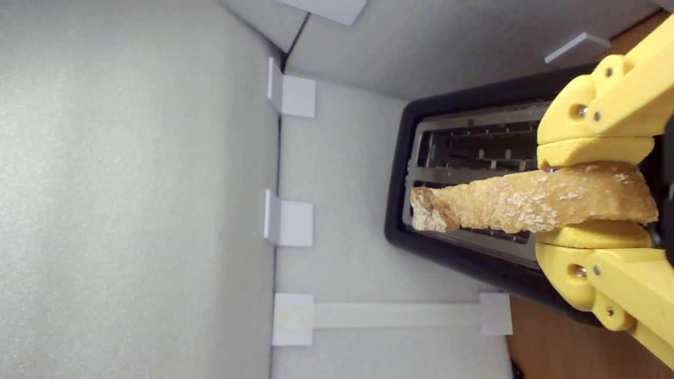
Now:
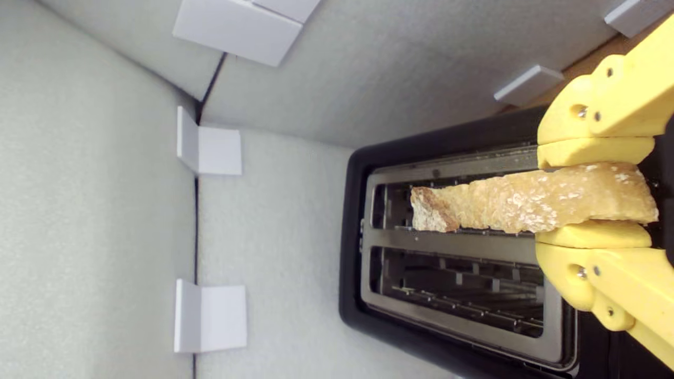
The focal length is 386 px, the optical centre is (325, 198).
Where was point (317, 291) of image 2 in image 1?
[367, 216]
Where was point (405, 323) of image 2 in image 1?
[434, 239]
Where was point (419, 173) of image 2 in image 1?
[460, 122]
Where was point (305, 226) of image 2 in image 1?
[362, 163]
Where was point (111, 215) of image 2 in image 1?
[227, 137]
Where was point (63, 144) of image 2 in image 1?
[198, 84]
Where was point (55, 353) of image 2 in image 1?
[196, 222]
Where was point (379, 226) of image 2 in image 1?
[422, 165]
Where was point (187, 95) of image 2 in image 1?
[276, 47]
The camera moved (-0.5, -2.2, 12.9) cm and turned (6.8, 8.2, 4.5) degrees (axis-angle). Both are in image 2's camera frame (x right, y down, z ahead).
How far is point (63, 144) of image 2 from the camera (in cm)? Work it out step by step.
Match in image 1: (198, 84)
Lens distortion: small
Corrected for the turn = (198, 84) rotated by (-6.8, -8.2, -4.5) degrees = (130, 140)
Shift in x = 130 - 63 = 67 px
Pixels from centre = 130 - 325 = -195 px
Depth = (focal length × move right - pixels from centre × move ahead) / shift = (386 × (-0.5) - (-195) × 12.9) / 67 = (-193 - (-2515.5)) / 67 = 2322.5 / 67 = 34.7 cm
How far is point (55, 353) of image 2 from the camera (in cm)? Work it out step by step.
Match in image 1: (196, 222)
Lens distortion: small
Corrected for the turn = (196, 222) rotated by (-6.8, -8.2, -4.5) degrees = (133, 285)
Shift in x = 133 - 55 = 78 px
Pixels from centre = 133 - 325 = -192 px
Depth = (focal length × move right - pixels from centre × move ahead) / shift = (386 × (-0.5) - (-192) × 12.9) / 78 = (-193 - (-2476.8)) / 78 = 2283.8 / 78 = 29.3 cm
